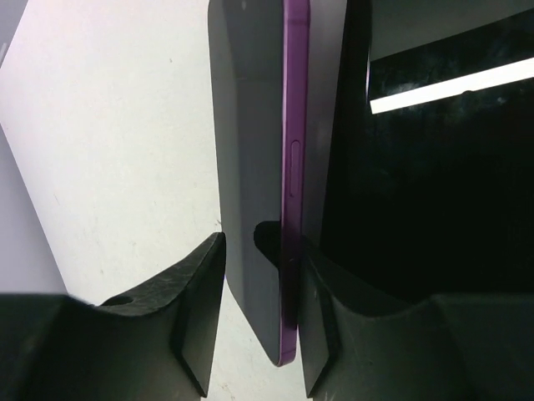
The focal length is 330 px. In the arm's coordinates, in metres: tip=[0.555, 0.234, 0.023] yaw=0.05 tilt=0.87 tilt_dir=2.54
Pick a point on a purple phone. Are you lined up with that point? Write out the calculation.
Purple phone: pixel (259, 37)
Where the gripper would land if lowered straight down: (258, 240)
Error right in the picture: about 0.009 m
Error up in the picture: about 0.083 m
Picture right, in the arm's axes = (cos(yaw), sin(yaw)) = (cos(0.05), sin(0.05)) = (0.999, 0.050)
Picture up, in the arm's axes = (-sin(yaw), cos(yaw)) = (-0.050, 0.999)
Move = error right * picture right + error up * picture up = 0.009 * (0.999, 0.050) + 0.083 * (-0.050, 0.999) = (0.005, 0.083) m
Goal = tip + move = (0.555, 0.234) + (0.005, 0.083) = (0.560, 0.317) m
Length of the move = sqrt(0.005^2 + 0.083^2) = 0.083 m
Lined up (within 0.02 m)? 0.083 >= 0.02, so no
